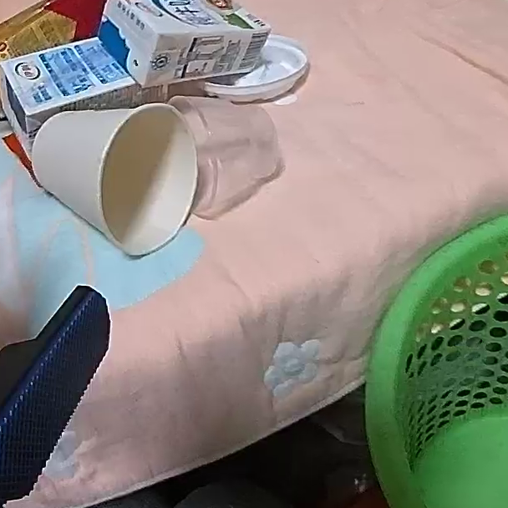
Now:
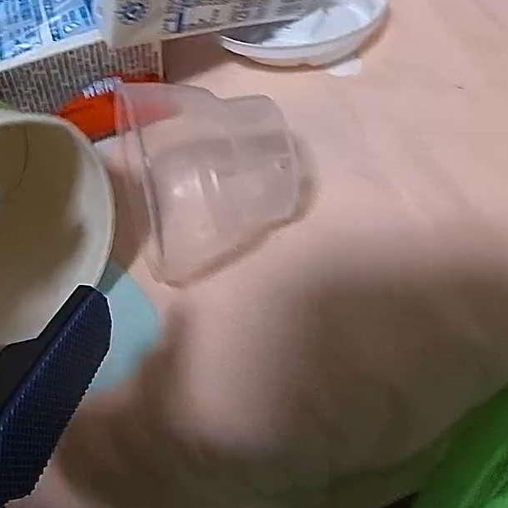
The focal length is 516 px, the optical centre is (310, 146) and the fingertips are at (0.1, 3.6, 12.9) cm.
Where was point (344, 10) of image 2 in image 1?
[278, 65]
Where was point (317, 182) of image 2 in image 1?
[282, 158]
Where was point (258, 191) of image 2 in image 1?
[246, 167]
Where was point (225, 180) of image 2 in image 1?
[224, 164]
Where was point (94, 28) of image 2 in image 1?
[128, 76]
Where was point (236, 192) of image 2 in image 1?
[231, 170]
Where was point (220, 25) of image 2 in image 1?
[205, 74]
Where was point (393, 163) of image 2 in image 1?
[326, 145]
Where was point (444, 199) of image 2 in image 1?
[360, 160]
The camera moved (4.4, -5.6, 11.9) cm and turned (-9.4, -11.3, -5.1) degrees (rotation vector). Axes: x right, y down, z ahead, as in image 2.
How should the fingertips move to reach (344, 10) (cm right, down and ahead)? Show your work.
Match in image 1: (278, 65)
Lens distortion: small
Without the rotation = (278, 65) rotated by (9.4, 11.3, 5.1) degrees = (393, -24)
Shift in x = 393 - 344 = 49 px
Pixels from centre = 393 - 310 = 83 px
Depth = (focal length * move right - pixels from centre * move ahead) / shift = (516 * 4.4 - 83 * 11.9) / 49 = (2270.4 - 987.7) / 49 = 1282.7 / 49 = 26.2 cm
Right of the camera = (x - centre x) * depth / focal length = (344 - 310) * 26.2 / 516 = 1.7 cm
Down from the camera = (y - centre y) * depth / focal length = (10 - 146) * 26.2 / 516 = -6.9 cm
Offset = (right, down, depth) - fingertips = (1.7, -6.9, 26.2) - (0.1, 3.6, 12.9) = (1.6, -10.5, 13.3) cm
Between the fingers? no
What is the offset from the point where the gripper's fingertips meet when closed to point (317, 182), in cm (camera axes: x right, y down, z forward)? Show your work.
Match in image 1: (282, 158)
Lens distortion: small
Without the rotation = (282, 158) rotated by (9.4, 11.3, 5.1) degrees = (387, 74)
Shift in y = 74 - 182 = -108 px
Pixels from centre = 74 - 146 = -72 px
Depth = (focal length * move down - pixels from centre * move ahead) / shift = (516 * (-5.6) - (-72) * 11.9) / (-108) = (-2889.6 - (-856.8)) / (-108) = -2032.8 / (-108) = 18.8 cm
Right of the camera = (x - centre x) * depth / focal length = (317 - 310) * 18.8 / 516 = 0.3 cm
Down from the camera = (y - centre y) * depth / focal length = (182 - 146) * 18.8 / 516 = 1.3 cm
Offset = (right, down, depth) - fingertips = (0.3, 1.3, 18.8) - (0.1, 3.6, 12.9) = (0.2, -2.3, 5.9) cm
Between the fingers? no
